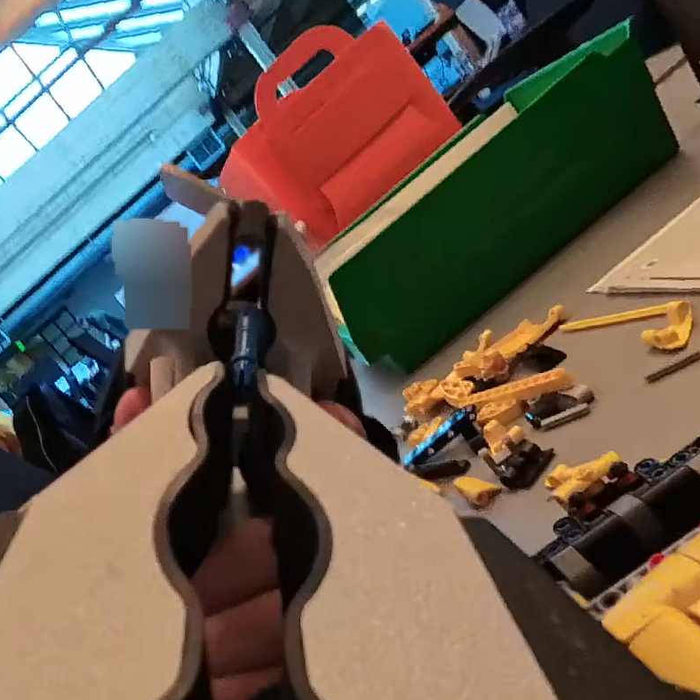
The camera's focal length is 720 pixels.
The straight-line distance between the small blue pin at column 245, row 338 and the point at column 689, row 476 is 14.9 centimetres.
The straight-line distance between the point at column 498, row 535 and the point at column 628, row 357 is 30.6 centimetres.
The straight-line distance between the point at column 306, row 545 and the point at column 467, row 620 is 2.6 centimetres.
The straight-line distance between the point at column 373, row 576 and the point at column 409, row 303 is 48.4 centimetres.
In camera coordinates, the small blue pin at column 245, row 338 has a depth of 14.9 centimetres.
